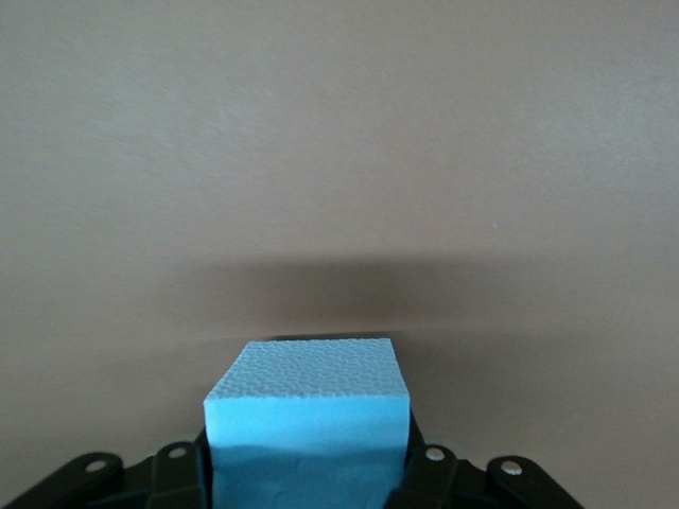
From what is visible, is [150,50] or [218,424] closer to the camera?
[218,424]

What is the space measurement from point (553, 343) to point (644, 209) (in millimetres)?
77

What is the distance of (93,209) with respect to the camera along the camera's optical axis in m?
0.179

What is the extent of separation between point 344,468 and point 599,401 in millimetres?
156

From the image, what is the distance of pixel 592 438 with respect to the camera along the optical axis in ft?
0.692

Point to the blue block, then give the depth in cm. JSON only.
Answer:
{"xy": [307, 403], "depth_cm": 12.2}

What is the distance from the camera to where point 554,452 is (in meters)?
0.210

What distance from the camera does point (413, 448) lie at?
0.395ft

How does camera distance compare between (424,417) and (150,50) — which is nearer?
(150,50)

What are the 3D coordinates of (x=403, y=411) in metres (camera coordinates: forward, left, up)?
(0.123, -0.018, -0.046)

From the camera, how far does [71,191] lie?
0.177 meters

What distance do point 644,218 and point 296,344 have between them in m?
0.175

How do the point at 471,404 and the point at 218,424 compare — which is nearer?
the point at 218,424

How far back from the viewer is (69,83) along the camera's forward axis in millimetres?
171

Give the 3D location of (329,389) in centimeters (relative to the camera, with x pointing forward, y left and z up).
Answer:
(12.8, 0.4, -4.1)

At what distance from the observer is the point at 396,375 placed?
0.139 metres

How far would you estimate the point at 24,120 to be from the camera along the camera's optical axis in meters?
0.171

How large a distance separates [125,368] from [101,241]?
0.060 meters
